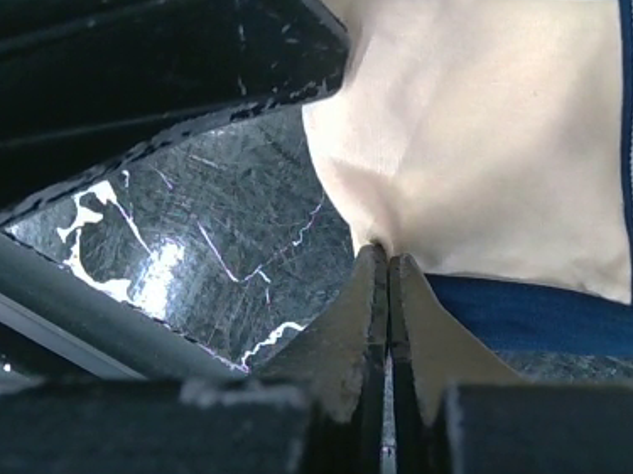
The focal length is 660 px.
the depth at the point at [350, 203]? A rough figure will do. In camera coordinates, the point at [350, 203] has a depth of 142 mm.
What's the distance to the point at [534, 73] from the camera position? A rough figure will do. The point at [534, 73] is at a depth of 120 mm.
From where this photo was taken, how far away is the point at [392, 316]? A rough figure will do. The camera depth at the point at [392, 316] is 107 mm.
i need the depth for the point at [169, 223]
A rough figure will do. From the viewpoint of this photo, the point at [169, 223] is 168 mm away.
